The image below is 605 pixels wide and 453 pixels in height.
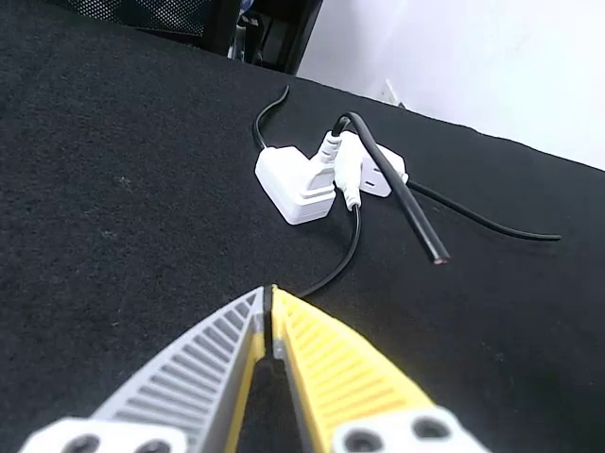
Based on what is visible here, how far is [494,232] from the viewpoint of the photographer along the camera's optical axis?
0.32 m

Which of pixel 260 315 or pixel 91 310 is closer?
pixel 260 315

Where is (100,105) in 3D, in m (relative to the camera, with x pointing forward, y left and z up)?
(0.265, 0.118, 0.072)

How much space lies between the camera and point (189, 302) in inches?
7.44

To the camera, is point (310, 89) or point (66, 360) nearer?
point (66, 360)

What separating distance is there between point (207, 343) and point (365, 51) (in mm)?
1736

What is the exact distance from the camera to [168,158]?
252mm

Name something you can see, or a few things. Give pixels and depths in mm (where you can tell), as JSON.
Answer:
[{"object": "thicker black cable", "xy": [406, 203]}, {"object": "white outlet block", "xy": [293, 184], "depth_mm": 241}, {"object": "white plug", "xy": [369, 170]}, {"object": "thin black cable", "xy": [354, 247]}]

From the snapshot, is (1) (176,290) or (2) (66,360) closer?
(2) (66,360)

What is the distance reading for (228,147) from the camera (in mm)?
279

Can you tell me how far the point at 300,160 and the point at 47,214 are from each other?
13.3cm

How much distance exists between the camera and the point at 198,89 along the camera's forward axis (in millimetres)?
319

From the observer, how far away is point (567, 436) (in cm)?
21.2

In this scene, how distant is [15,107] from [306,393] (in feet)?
0.77

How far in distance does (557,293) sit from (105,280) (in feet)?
0.92

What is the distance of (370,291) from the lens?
23.2cm

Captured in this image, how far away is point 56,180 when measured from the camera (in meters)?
0.21

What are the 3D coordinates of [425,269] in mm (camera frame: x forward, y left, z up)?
(262, -81, -29)
